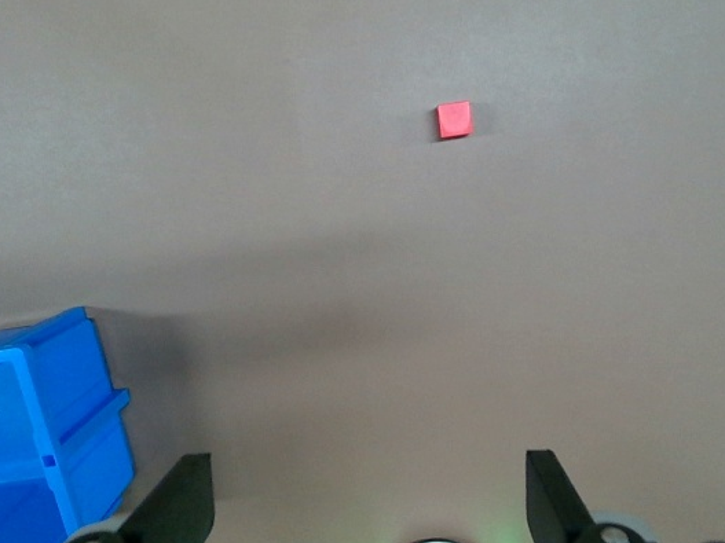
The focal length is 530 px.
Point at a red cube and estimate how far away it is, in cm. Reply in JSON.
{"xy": [456, 118], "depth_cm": 58.0}
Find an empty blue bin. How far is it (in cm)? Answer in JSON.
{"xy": [58, 388], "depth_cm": 57.0}
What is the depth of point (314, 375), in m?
0.681
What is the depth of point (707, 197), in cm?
63.0
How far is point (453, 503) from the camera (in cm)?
72.2
